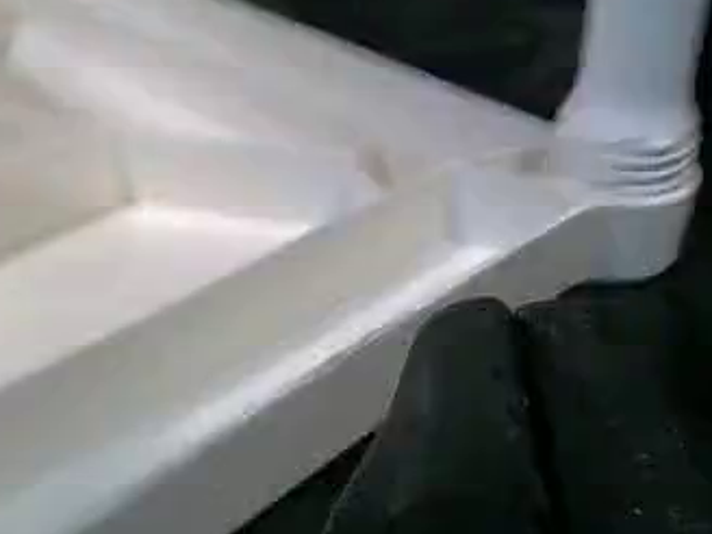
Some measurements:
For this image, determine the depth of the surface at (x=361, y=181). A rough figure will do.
0.31 meters
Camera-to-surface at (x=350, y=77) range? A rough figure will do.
0.37 meters
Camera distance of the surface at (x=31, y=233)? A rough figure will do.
0.31 meters
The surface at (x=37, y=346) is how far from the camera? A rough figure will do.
0.27 meters
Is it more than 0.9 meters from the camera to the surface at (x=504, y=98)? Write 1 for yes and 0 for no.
0
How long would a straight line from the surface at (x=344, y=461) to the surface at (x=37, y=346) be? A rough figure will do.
0.10 meters
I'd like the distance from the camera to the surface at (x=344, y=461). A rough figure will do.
0.24 meters
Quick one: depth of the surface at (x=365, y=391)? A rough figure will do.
0.23 meters
